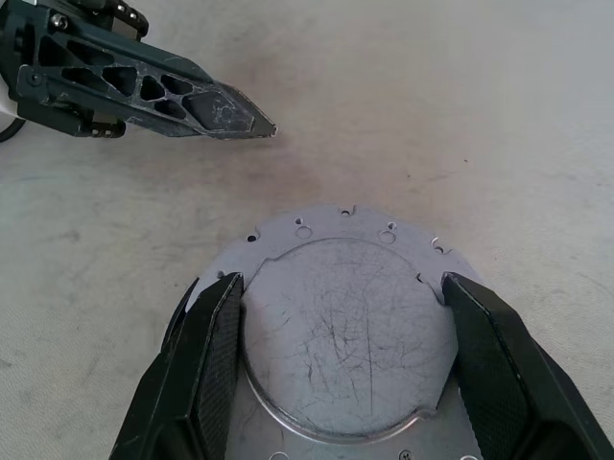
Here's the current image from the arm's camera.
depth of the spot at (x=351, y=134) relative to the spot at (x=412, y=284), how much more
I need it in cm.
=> 6.3 cm.
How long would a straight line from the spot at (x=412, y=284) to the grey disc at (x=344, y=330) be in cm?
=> 2.3 cm.
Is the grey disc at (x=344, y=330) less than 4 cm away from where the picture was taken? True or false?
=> False.
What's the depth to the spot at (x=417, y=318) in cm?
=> 9.7 cm.
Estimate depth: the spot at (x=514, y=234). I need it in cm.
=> 13.2 cm.
